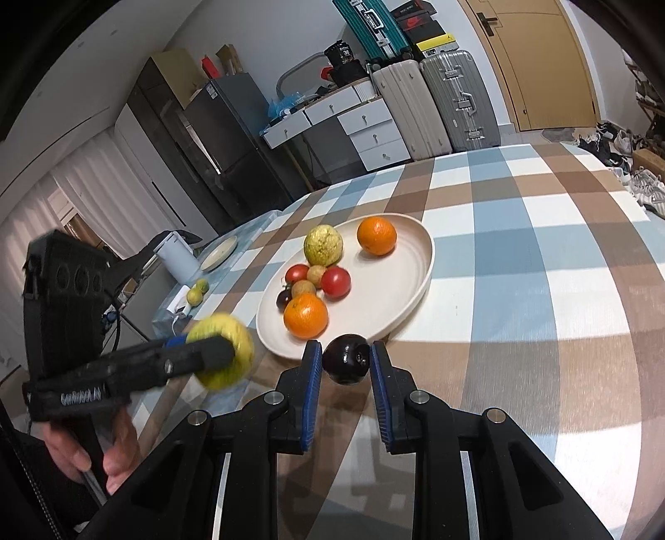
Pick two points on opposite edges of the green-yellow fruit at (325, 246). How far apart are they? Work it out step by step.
Physical span ≈ 4.9 cm
Edge pixels: (303, 246), (343, 246)
Apparent span = 343 - 303 = 40 px
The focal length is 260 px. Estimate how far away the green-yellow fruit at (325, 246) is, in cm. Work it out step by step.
Depth = focal length · physical span / apparent span = 260 · 4.9 / 40 = 31.9 cm
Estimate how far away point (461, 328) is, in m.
0.177
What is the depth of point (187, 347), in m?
0.118
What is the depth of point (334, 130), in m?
2.221
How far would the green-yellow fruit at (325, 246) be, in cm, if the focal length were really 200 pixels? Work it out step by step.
Depth = focal length · physical span / apparent span = 200 · 4.9 / 40 = 24.5 cm
